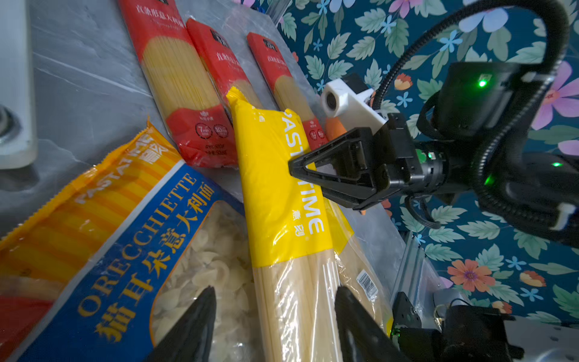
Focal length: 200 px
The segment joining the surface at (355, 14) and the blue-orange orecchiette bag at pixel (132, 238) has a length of 25.1 inches.
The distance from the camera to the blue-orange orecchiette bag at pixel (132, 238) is 5.9 inches.
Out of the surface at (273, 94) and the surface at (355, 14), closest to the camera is the surface at (273, 94).
